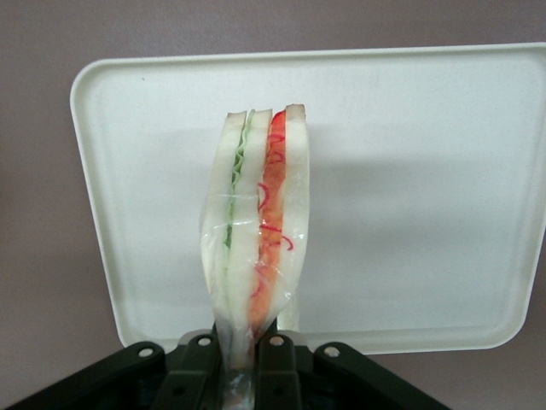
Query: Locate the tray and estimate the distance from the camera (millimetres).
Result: (x=426, y=171), 273 mm
